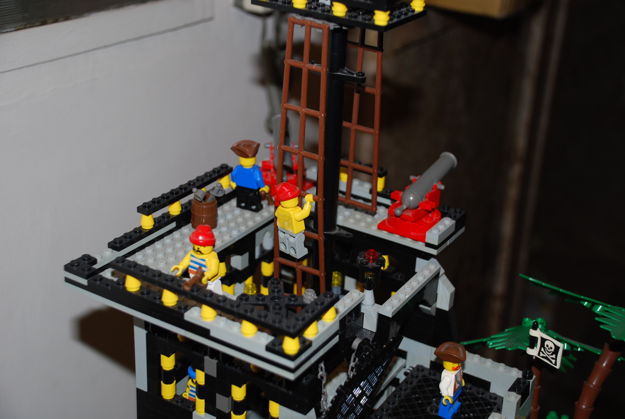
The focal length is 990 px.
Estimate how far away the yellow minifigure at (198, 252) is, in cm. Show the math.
Edge pixels: (202, 224), (202, 283)
Actual size ≈ 3.0 cm
Apparent size = 283 - 224 = 59 px
Depth = focal length · actual size / apparent size = 990 · 3.0 / 59 = 50.3 cm
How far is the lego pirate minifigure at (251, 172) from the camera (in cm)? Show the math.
Edge pixels: (240, 140), (257, 211)
Actual size ≈ 4.5 cm
Apparent size = √((257 - 240)² + (211 - 140)²) = 73 px
Depth = focal length · actual size / apparent size = 990 · 4.5 / 73 = 61.0 cm
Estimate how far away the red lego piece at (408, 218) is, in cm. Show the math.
Edge pixels: (381, 221), (439, 221)
Actual size ≈ 3.5 cm
Apparent size = 439 - 381 = 58 px
Depth = focal length · actual size / apparent size = 990 · 3.5 / 58 = 59.7 cm
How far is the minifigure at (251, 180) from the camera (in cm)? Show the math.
Edge pixels: (239, 140), (256, 211)
Actual size ≈ 4.5 cm
Apparent size = √((256 - 239)² + (211 - 140)²) = 73 px
Depth = focal length · actual size / apparent size = 990 · 4.5 / 73 = 61.0 cm
